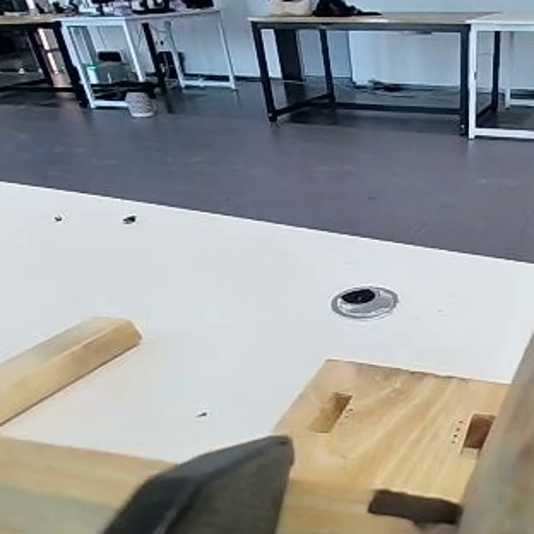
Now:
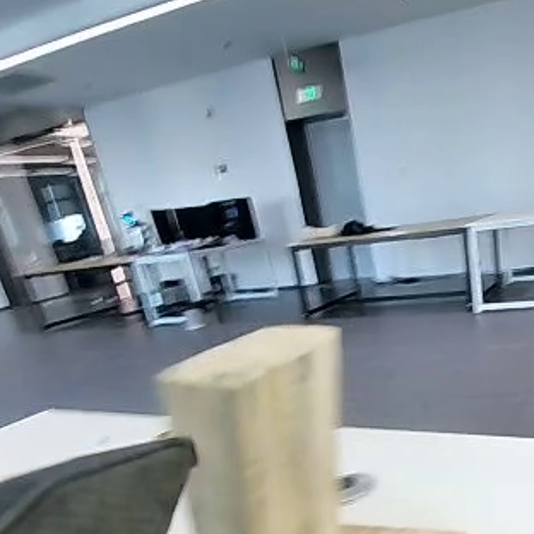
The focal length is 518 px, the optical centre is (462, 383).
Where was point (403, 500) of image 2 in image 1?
[435, 322]
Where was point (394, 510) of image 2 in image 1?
[427, 332]
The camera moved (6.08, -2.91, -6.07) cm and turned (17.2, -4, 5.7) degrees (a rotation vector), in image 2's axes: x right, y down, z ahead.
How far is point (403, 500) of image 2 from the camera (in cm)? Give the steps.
Same point in image 1: (435, 322)
Lens distortion: small
Without the rotation = (435, 322) rotated by (-17.2, 4, -5.7) degrees = (473, 480)
Parallax in x = 473 − 403 = 70 px
Pixels from centre = 473 − 462 = 11 px
Depth = (focal length × move right − pixels from centre × move ahead) / parallax = (518 × 6.08 − 11 × (-6.07)) / 70 = (3149.44 − (-66.77)) / 70 = 3216.21 / 70 = 45.9 cm
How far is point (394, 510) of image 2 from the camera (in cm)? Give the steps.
Same point in image 1: (427, 332)
Lens distortion: small
Without the rotation = (427, 332) rotated by (-17.2, 4, -5.7) degrees = (466, 491)
Parallax in x = 466 − 394 = 72 px
Pixels from centre = 466 − 462 = 4 px
Depth = (focal length × move right − pixels from centre × move ahead) / parallax = (518 × 6.08 − 4 × (-6.07)) / 72 = (3149.44 − (-24.28)) / 72 = 3173.72 / 72 = 44.1 cm
